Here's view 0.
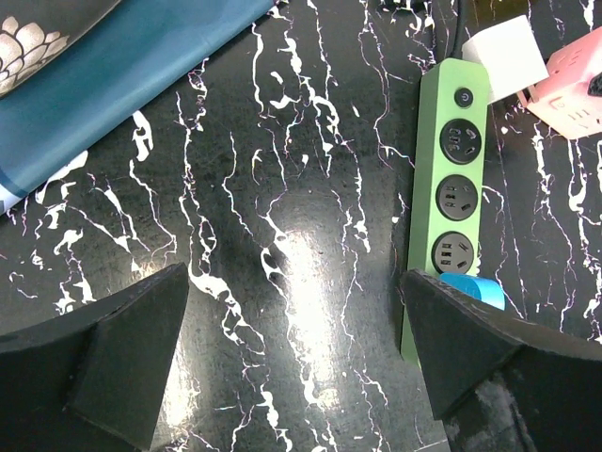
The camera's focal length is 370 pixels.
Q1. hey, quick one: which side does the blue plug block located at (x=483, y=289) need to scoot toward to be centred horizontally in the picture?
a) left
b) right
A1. a

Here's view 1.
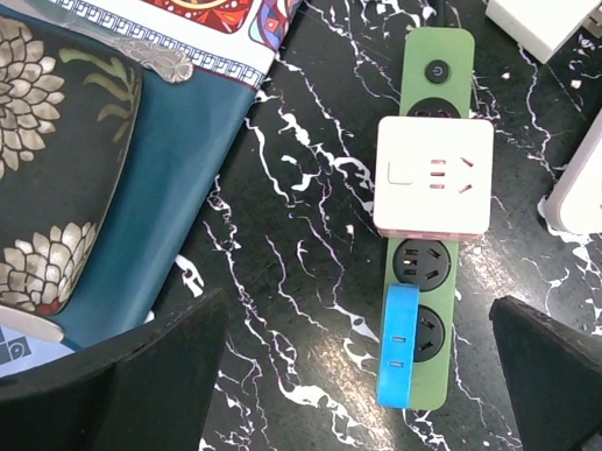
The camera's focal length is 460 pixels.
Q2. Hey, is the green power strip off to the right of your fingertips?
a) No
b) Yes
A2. b

